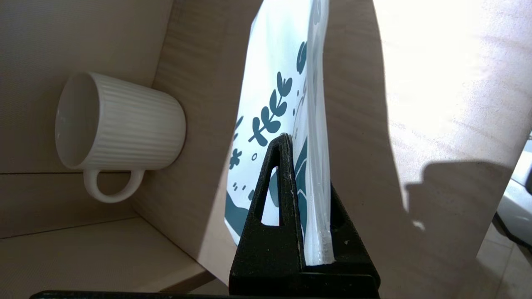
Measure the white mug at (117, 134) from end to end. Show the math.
Real size ≈ 12.3 cm
Opposite edges: (99, 200), (132, 83)
Size in the image = √((132 - 99)² + (200 - 83)²) = 122 px
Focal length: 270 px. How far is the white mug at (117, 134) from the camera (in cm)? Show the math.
Depth = focal length · real size / size in the image = 270 · 12.3 / 122 = 27.2 cm
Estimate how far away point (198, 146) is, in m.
0.298
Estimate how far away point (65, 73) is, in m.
0.269
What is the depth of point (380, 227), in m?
0.186
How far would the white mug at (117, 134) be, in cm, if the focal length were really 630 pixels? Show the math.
Depth = focal length · real size / size in the image = 630 · 12.3 / 122 = 63.5 cm
